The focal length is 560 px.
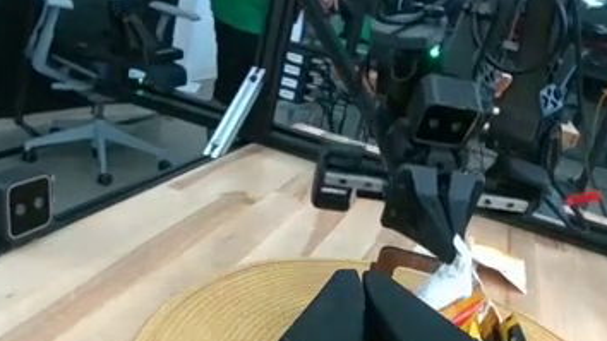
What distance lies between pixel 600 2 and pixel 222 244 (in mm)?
4350

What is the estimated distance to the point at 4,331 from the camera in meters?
0.340

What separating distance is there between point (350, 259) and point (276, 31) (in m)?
0.380

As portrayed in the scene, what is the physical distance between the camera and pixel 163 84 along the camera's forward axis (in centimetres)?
91.6

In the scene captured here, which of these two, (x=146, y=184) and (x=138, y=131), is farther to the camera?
(x=138, y=131)

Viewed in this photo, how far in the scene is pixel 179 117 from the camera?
88.6cm

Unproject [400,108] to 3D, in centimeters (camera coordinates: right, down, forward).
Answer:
(8.3, -5.2, 48.0)

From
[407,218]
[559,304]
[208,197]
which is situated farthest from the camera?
[208,197]

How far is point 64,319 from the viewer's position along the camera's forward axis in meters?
0.362

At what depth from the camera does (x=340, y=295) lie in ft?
0.297

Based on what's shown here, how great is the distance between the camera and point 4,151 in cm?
286.2

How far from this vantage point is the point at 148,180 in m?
0.613

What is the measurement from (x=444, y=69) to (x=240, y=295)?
24.7cm

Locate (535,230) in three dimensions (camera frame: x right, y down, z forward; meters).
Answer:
(0.306, 0.079, 0.720)

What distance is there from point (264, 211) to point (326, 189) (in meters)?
0.173

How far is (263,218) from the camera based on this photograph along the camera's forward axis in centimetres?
58.0

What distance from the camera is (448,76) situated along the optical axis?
458 millimetres

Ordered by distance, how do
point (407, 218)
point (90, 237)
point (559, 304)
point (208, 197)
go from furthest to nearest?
point (208, 197) → point (559, 304) → point (90, 237) → point (407, 218)

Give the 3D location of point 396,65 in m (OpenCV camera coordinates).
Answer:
(0.078, -0.087, 0.472)

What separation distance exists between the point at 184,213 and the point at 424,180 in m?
0.252

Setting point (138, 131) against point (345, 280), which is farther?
point (138, 131)

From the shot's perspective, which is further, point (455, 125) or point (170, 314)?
point (455, 125)

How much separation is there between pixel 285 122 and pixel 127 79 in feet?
0.885
